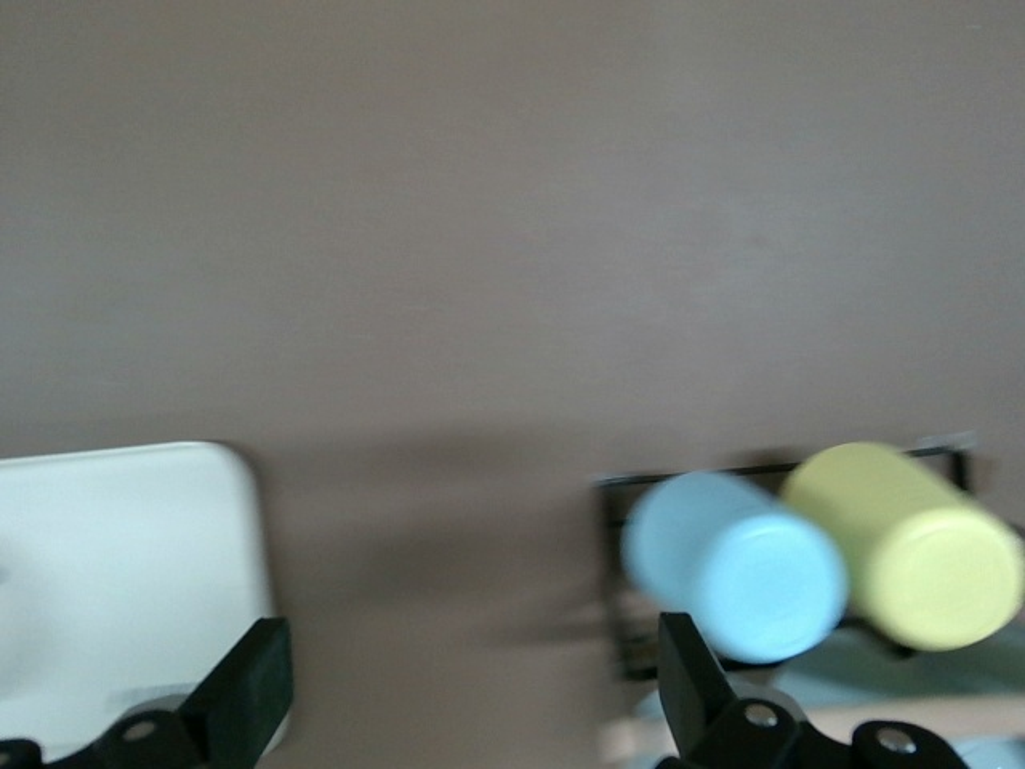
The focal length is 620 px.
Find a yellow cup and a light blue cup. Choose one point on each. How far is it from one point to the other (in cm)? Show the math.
Yellow cup: at (934, 564), depth ≈ 23.9 cm
Light blue cup: at (713, 548), depth ≈ 24.2 cm
Gap across the image ≈ 8.6 cm
Depth gap = 24.2 - 23.9 = 0.3 cm
Distance = √(gap across the image² + depth gap²) = √(8.6² + 0.3²) = 8.6 cm
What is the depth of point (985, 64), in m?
0.372
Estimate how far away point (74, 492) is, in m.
0.414
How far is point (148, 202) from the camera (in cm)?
39.9
